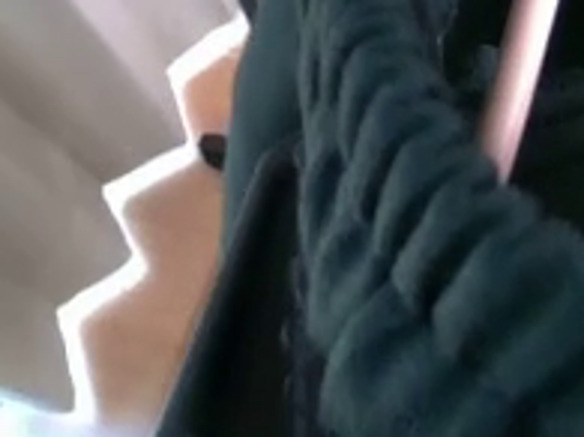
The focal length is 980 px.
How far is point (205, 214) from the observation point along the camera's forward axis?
1341 mm

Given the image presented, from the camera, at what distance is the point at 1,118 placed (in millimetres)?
958

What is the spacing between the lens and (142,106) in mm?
1166

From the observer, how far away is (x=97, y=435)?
1.269 meters

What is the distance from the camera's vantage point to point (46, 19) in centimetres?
92.2
